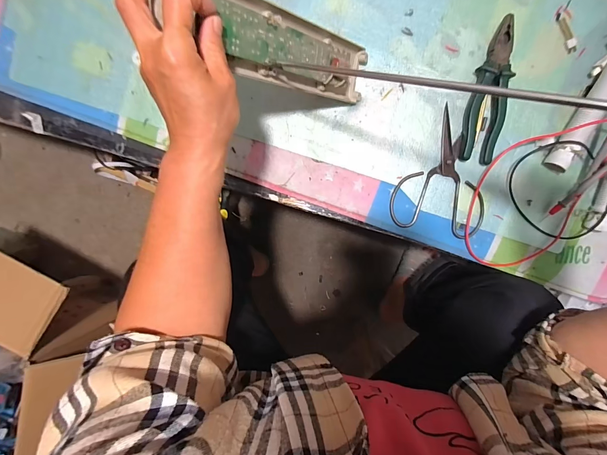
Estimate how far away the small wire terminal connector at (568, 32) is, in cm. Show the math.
Opposite edges: (559, 7), (575, 51)
True size parallel to the image plane ≈ 6.7 cm
Size in pixels = sqrt((575 - 559)^2 + (51 - 7)^2) = 47 px
Focal length ≈ 310 px
Distance from the camera = focal length * true size / size in pixels = 310 * 6.7 / 47 = 44.2 cm
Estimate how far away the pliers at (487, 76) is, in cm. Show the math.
Opposite edges: (513, 14), (479, 163)
True size parallel to the image plane ≈ 22.3 cm
Size in pixels = sqrt((513 - 479)^2 + (163 - 14)^2) = 153 px
Distance from the camera = focal length * true size / size in pixels = 310 * 22.3 / 153 = 45.2 cm
